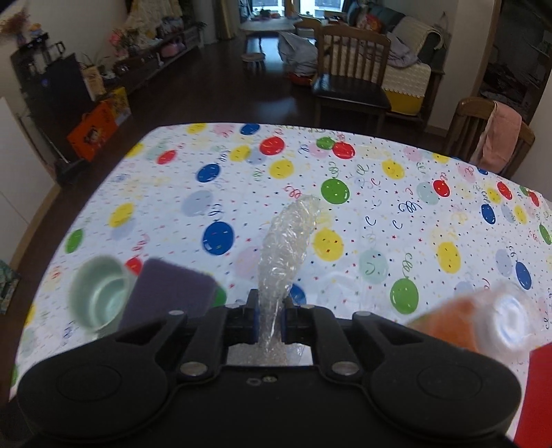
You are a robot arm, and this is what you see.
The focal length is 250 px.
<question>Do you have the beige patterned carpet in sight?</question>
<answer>Nope.</answer>
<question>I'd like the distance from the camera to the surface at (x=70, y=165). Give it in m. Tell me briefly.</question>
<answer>In this image, the depth of the surface at (x=70, y=165) is roughly 1.551 m.</answer>
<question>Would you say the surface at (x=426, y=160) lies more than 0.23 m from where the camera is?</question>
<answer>Yep.</answer>
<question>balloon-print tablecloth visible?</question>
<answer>Yep.</answer>
